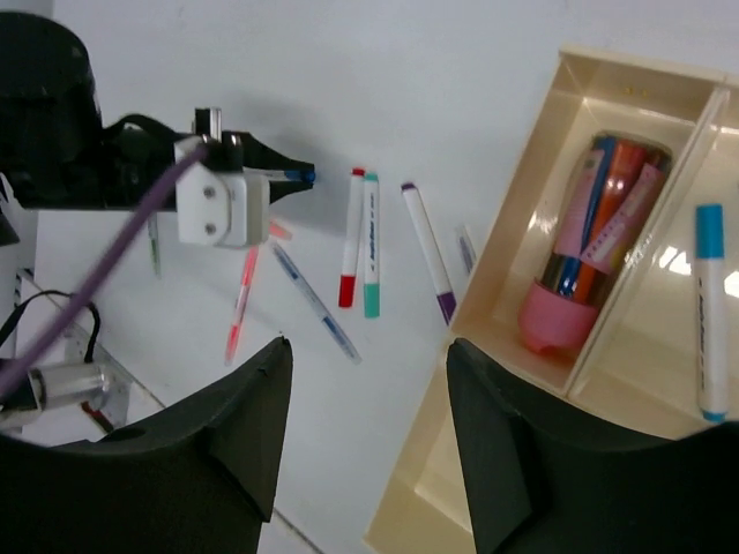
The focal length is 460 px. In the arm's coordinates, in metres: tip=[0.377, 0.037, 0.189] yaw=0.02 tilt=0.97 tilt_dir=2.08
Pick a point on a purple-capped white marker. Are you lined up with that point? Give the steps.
Purple-capped white marker: pixel (445, 294)
Going straight down, the gripper lands at: (519, 308)
Offset right in the image ≈ -0.069 m
Offset up in the image ≈ 0.004 m
Image right, in the arm's axes = (cos(yaw), sin(yaw)) = (cos(0.02), sin(0.02)) = (1.000, 0.020)
Image up, in the arm's axes = (-sin(yaw), cos(yaw)) = (-0.020, 1.000)
Move = offset right * image right + offset up * image up = -0.069 * (1.000, 0.020) + 0.004 * (-0.020, 1.000) = (-0.069, 0.003) m
Target = tip + move = (0.377, 0.037) + (-0.069, 0.003) = (0.308, 0.040) m
Length of the move = sqrt((-0.069)^2 + 0.003^2) = 0.069 m
Lined up (within 0.02 m)? 0.069 >= 0.02, so no
